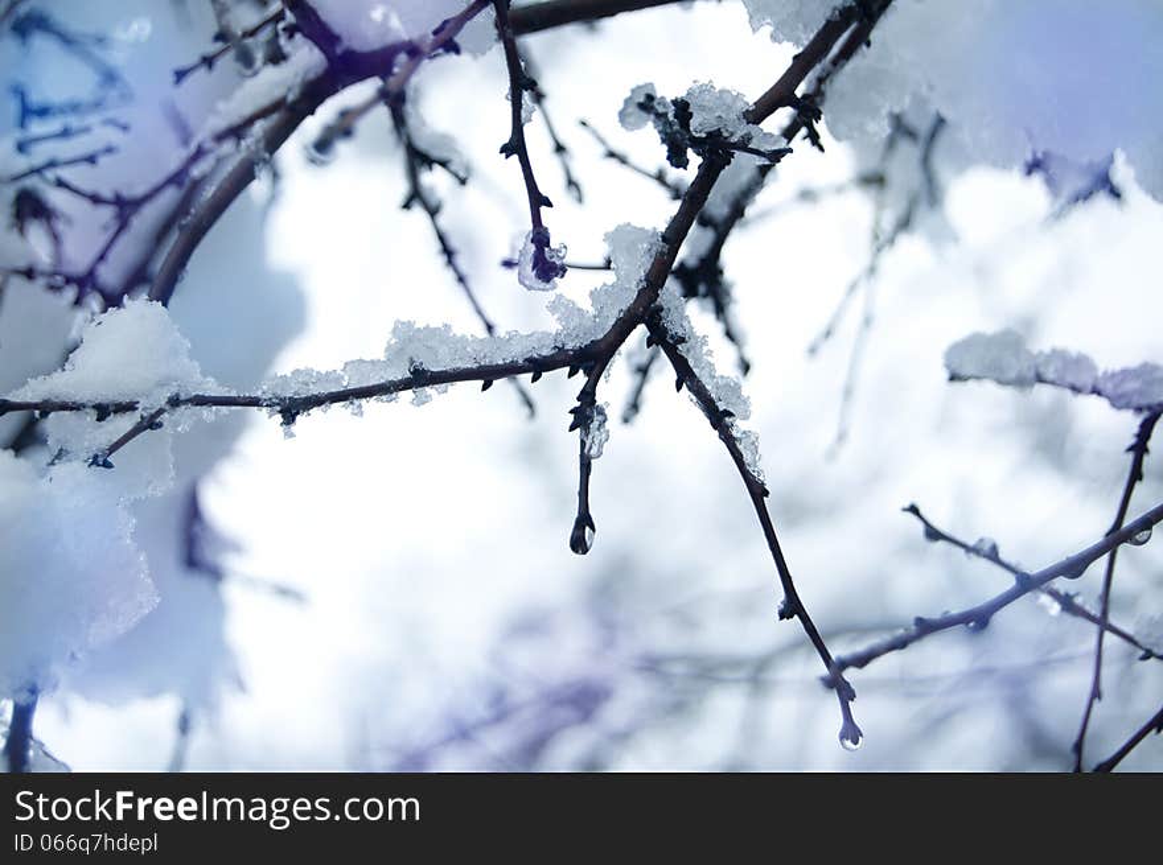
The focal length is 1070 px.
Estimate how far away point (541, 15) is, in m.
0.362
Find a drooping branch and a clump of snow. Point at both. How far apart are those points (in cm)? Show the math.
Drooping branch: pixel (767, 526), depth ≈ 26.2 cm
Clump of snow: pixel (497, 347), depth ≈ 28.8 cm
Offset across the image ≈ 8.2 cm
Depth offset = 28.8 - 26.2 = 2.6 cm
Distance = √(offset across the image² + depth offset²) = √(8.2² + 2.6²) = 8.6 cm
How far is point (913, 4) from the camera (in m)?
0.407
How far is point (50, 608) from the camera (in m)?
0.307
